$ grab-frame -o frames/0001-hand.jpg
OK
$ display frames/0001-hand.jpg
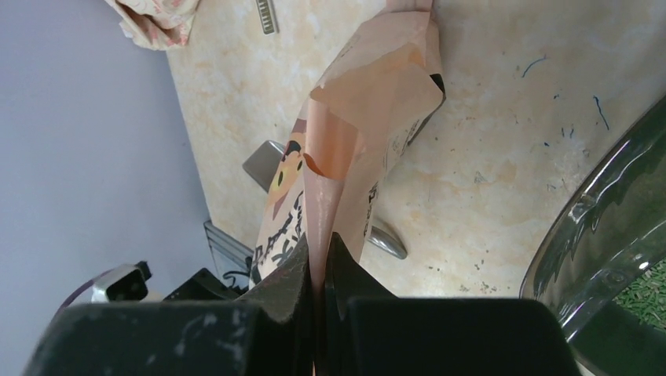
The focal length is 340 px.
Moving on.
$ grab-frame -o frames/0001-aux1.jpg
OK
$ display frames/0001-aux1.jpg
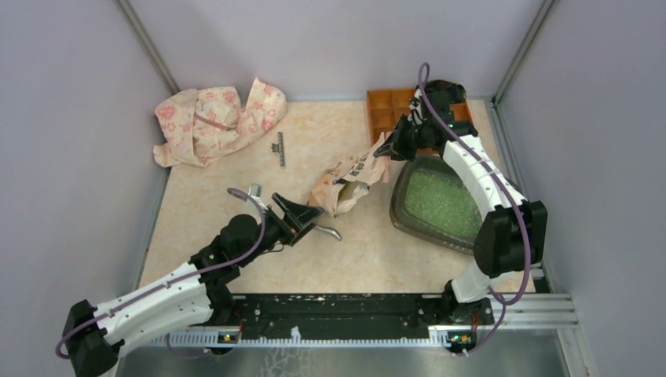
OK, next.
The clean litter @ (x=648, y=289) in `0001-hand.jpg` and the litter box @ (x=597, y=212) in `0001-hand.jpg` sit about 11.8 cm from each other.
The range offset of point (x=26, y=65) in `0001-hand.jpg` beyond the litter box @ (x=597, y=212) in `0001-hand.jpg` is 40.8 cm.
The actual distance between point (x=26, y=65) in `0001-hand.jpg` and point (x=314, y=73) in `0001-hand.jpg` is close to 54.4 cm.
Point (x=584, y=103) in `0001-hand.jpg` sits 22.9 cm from the camera.
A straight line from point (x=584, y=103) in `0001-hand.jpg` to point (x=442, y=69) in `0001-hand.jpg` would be 10.9 cm long.
